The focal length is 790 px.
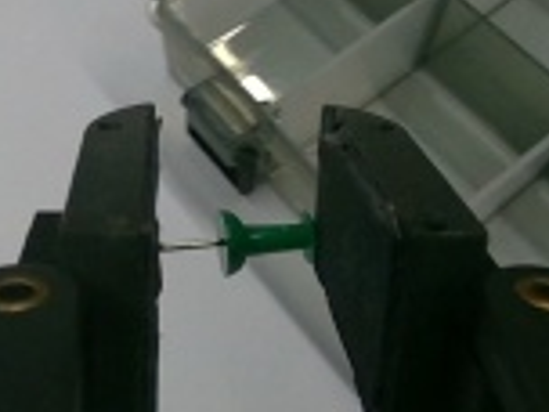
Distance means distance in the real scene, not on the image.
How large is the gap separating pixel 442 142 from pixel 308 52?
5.0 cm

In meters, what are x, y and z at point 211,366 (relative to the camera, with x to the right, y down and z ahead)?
(-0.017, 0.042, 0.212)

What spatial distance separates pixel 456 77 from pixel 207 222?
3.34 inches

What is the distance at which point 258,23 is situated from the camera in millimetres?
253

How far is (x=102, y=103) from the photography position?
241mm

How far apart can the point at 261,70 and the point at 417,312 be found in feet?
0.600

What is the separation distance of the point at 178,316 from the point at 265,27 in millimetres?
98

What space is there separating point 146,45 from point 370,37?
0.080 meters

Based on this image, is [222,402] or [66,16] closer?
[222,402]

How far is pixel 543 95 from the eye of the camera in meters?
0.211

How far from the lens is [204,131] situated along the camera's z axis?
0.213 meters

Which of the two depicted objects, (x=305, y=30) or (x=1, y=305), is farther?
(x=305, y=30)

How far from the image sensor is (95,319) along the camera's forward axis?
7.7 centimetres

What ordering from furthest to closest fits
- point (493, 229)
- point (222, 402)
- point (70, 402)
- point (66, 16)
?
point (66, 16), point (493, 229), point (222, 402), point (70, 402)

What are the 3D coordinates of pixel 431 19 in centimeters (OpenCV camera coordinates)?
(4.4, -5.2, 22.3)

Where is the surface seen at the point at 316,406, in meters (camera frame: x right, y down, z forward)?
(0.010, 0.051, 0.210)

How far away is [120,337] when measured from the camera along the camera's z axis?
0.254ft

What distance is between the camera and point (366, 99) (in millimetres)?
239

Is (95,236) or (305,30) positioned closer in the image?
(95,236)

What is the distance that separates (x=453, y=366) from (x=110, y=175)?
0.131 ft

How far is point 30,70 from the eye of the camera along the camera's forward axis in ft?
0.799

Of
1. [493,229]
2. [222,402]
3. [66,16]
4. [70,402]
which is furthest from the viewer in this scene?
[66,16]

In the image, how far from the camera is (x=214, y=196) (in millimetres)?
230
